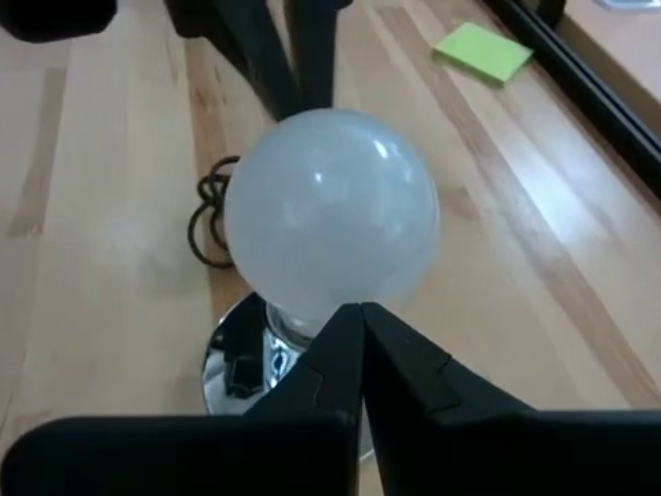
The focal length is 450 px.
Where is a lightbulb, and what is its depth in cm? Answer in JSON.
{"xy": [332, 205], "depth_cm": 11.6}
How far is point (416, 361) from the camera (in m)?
0.07
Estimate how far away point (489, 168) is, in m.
0.34
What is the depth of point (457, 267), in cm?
27.9
